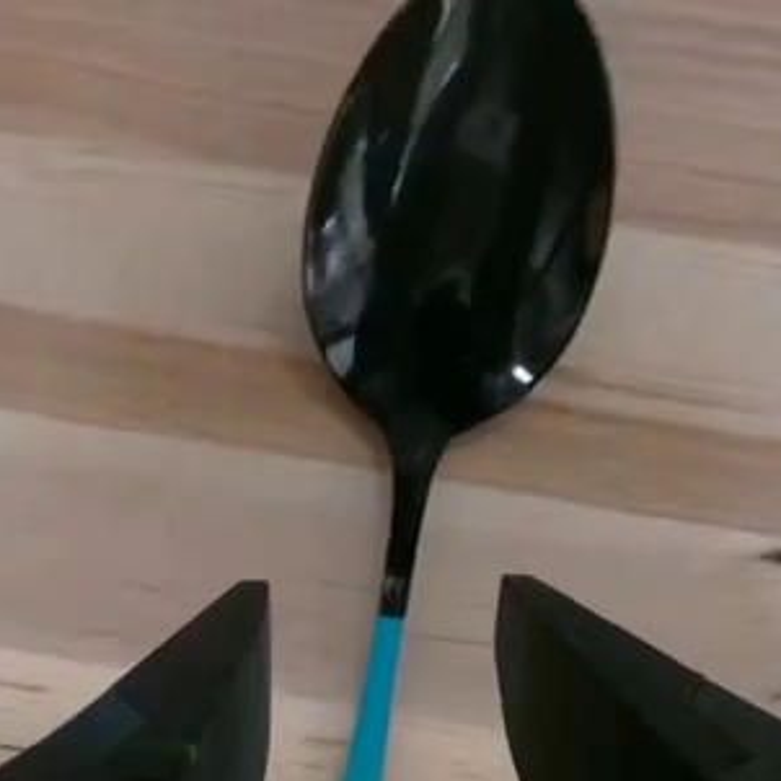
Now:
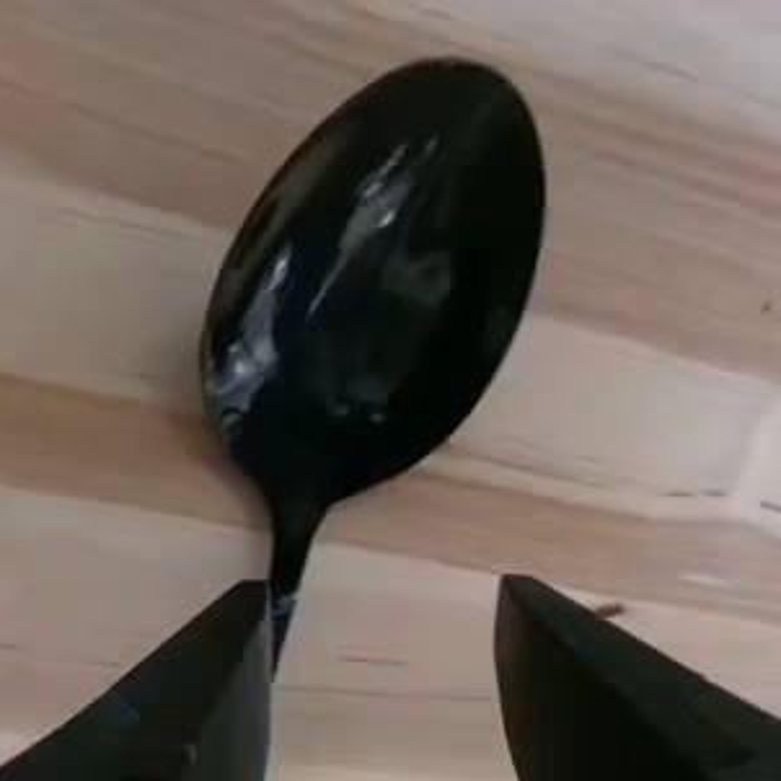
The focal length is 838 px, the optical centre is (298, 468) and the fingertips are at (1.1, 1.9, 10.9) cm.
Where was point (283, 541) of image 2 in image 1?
[402, 484]
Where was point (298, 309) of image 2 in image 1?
[381, 196]
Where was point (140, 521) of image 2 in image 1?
[272, 465]
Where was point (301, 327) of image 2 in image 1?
[386, 211]
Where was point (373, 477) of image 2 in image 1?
[486, 412]
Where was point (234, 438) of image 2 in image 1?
[347, 375]
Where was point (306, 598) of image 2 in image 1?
[430, 543]
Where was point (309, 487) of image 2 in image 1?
[423, 425]
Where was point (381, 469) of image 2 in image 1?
[494, 403]
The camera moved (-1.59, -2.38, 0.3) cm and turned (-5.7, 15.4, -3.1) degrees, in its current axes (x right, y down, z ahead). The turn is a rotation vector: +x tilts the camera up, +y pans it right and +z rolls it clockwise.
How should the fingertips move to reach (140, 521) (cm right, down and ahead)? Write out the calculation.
In image 1: (272, 465)
Lens distortion: small
With the camera's turn undone = (272, 465) rotated by (5.7, -15.4, 3.1) degrees = (41, 371)
Parallax in y = 371 - 521 = -150 px
Pixels from centre = 371 - 468 = -97 px
Depth = (focal length * move down - pixels from centre * move ahead) / parallax = (838 * (-2.38) - (-97) * 0.3) / (-150) = (-1994.44 - (-29.1)) / (-150) = -1965.34 / (-150) = 13.1 cm
Right of the camera = (x - centre x) * depth / focal length = (140 - 298) * 13.1 / 838 = -2.5 cm
Down from the camera = (y - centre y) * depth / focal length = (521 - 468) * 13.1 / 838 = 0.8 cm
From the fingertips = (right, down, depth) - fingertips = (-2.5, 0.8, 13.1) - (1.1, 1.9, 10.9) = (-3.6, -1.1, 2.2) cm
Between the fingers? no
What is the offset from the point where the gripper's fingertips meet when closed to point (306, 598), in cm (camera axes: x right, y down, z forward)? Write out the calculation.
In image 1: (430, 543)
Lens distortion: small
With the camera's turn undone = (430, 543) rotated by (5.7, -15.4, 3.1) degrees = (201, 460)
Parallax in y = 460 - 598 = -138 px
Pixels from centre = 460 - 468 = -8 px
Depth = (focal length * move down - pixels from centre * move ahead) / parallax = (838 * (-2.38) - (-8) * 0.3) / (-138) = (-1994.44 - (-2.4)) / (-138) = -1992.04 / (-138) = 14.4 cm
Right of the camera = (x - centre x) * depth / focal length = (306 - 298) * 14.4 / 838 = 0.1 cm
Down from the camera = (y - centre y) * depth / focal length = (598 - 468) * 14.4 / 838 = 2.2 cm
From the fingertips = (right, down, depth) - fingertips = (0.1, 2.2, 14.4) - (1.1, 1.9, 10.9) = (-1.0, 0.3, 3.5) cm
Between the fingers? no
